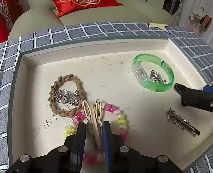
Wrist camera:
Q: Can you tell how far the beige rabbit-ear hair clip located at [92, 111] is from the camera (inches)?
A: roughly 5.5 in
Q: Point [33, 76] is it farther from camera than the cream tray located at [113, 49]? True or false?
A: false
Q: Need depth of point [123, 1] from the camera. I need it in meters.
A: roughly 0.791 m
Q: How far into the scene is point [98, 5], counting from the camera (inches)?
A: roughly 24.8 in
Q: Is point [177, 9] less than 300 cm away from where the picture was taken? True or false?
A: true
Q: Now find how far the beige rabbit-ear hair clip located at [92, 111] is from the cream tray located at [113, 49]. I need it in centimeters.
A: roughly 12.4 cm
